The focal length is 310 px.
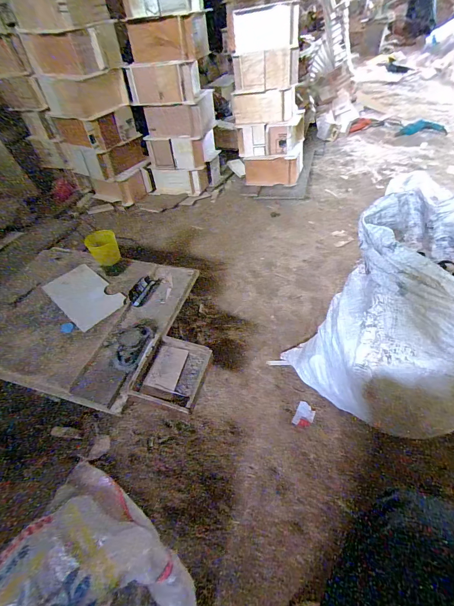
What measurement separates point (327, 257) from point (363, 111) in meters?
1.364

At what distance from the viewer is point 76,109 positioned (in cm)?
111.2

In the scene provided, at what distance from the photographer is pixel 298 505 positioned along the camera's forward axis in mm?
631

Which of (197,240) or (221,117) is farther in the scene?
(221,117)

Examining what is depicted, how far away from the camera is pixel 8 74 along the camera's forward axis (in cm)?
112.5

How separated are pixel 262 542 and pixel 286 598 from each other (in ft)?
0.279

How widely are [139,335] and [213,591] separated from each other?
486 mm

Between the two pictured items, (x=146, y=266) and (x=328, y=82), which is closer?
(x=146, y=266)

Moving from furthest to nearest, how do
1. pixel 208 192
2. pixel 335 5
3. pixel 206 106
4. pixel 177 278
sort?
pixel 335 5
pixel 208 192
pixel 206 106
pixel 177 278

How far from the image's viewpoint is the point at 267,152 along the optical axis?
4.402 ft

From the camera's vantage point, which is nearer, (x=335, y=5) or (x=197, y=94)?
(x=197, y=94)

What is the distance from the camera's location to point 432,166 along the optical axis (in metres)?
1.596

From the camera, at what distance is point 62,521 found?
0.515m

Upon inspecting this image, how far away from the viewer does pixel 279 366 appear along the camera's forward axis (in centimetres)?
85.1

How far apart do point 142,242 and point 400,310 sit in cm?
96.7

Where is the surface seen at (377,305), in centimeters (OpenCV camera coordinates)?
(25.8, 0.4, 52.5)

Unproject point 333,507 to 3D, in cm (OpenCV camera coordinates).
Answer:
(21.8, 42.0, 62.9)

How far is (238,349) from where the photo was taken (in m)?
0.884

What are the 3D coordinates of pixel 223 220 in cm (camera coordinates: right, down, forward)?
(-1.6, -35.7, 132.1)

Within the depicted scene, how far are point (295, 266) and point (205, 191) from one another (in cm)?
61.0

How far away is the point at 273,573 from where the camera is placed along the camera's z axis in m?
0.561

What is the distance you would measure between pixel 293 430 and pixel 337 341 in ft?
0.805

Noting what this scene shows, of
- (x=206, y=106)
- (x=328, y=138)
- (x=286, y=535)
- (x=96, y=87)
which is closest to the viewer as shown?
(x=286, y=535)
